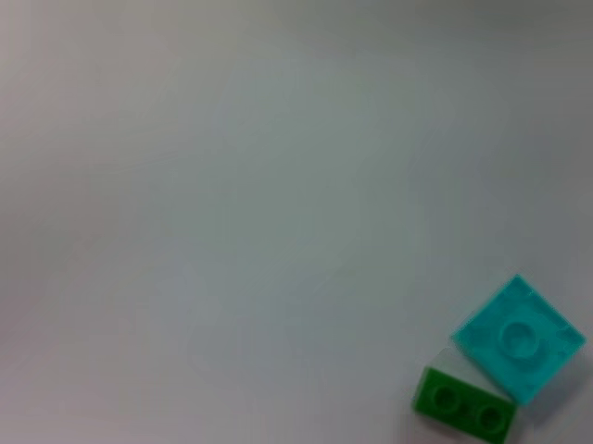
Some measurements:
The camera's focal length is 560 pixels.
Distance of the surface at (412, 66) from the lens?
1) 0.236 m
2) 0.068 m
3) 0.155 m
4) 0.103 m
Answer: 1) 0.236 m
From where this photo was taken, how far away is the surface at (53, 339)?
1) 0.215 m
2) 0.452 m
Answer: 1) 0.215 m
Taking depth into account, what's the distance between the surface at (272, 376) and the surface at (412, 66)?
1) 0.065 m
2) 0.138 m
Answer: 2) 0.138 m
